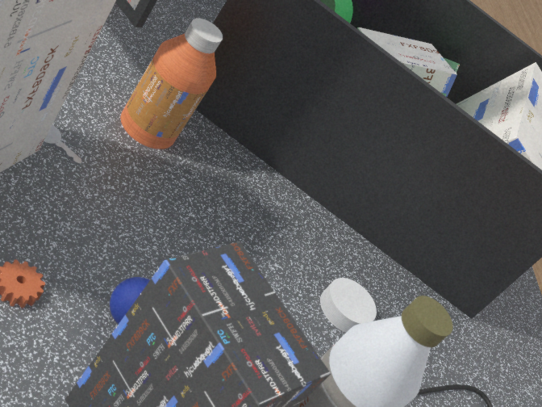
Is distance camera to the gear at pixel column 18, row 283 smaller than 40 inches?
yep
i need the depth for the cap at pixel column 347, row 304
Report lengths in inches.
30.5 inches
Please identify which of the bottle at pixel column 382, row 358 and the spot at column 229, row 18 is nearest the camera.
the bottle at pixel column 382, row 358
Is the spot at column 363, row 363 nearer the camera than the spot at column 436, row 214, or is it the reverse?
the spot at column 363, row 363
Has the spot at column 360, row 64 got more than 10 inches of space between it and the camera?
yep
